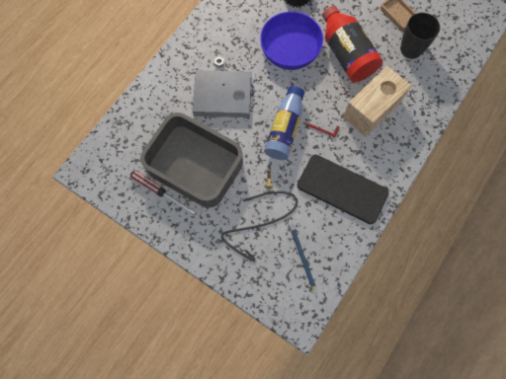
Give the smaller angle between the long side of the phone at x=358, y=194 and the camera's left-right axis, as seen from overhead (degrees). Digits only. 28
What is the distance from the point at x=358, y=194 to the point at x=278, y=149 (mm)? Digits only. 152
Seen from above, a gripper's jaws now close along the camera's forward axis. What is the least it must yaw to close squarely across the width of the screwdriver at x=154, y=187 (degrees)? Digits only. 33
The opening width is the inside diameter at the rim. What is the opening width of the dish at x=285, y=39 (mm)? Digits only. 109
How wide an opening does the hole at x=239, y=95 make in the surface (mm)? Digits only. 22
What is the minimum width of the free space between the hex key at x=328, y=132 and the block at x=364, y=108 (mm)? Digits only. 19
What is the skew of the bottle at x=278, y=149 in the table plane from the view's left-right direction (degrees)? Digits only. 73
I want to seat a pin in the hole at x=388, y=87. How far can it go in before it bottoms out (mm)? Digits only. 13
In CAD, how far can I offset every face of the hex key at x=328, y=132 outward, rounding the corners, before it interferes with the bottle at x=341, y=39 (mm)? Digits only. 84
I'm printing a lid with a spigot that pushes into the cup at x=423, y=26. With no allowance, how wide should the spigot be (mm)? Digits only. 53
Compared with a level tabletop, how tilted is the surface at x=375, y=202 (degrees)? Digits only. 0
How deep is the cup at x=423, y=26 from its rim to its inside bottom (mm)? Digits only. 67
